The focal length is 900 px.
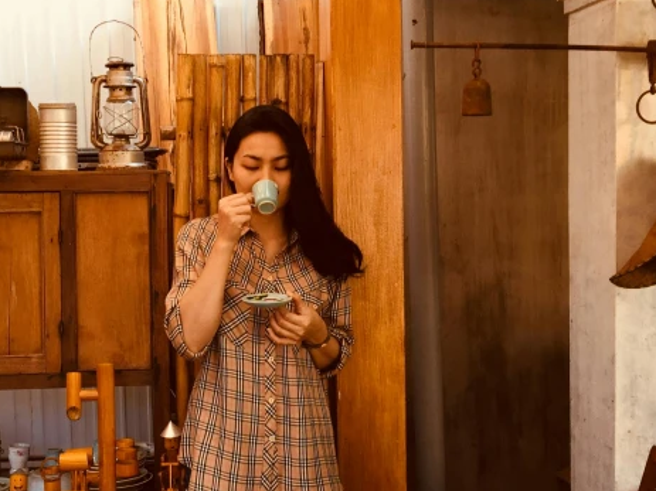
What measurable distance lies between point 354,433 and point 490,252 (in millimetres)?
2176

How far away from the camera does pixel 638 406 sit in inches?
142

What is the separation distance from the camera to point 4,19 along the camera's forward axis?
4.12 meters

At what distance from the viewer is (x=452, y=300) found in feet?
16.7

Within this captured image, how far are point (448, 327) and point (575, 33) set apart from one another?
186 centimetres

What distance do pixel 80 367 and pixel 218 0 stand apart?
1.96 metres

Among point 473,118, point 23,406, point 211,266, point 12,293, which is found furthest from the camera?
point 473,118

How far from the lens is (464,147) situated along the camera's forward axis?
16.6ft

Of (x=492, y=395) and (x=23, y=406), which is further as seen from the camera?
(x=492, y=395)

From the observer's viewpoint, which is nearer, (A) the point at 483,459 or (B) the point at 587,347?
(B) the point at 587,347

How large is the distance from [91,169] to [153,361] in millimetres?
762

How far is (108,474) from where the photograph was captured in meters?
2.79

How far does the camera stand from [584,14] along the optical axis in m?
3.77

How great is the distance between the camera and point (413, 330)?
14.5ft

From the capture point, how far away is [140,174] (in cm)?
328

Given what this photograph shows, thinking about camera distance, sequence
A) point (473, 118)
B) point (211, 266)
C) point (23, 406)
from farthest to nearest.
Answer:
point (473, 118)
point (23, 406)
point (211, 266)

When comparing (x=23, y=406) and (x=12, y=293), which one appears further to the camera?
(x=23, y=406)

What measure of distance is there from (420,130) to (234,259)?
6.30ft

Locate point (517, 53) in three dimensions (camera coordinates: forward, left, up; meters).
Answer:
(5.08, -1.05, 1.07)

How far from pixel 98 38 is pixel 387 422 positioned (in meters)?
2.28

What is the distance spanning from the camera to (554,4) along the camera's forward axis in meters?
5.09

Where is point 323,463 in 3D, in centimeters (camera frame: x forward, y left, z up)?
(267, 1, -64)

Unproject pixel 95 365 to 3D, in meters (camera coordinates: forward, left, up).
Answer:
(3.29, 0.86, -0.45)
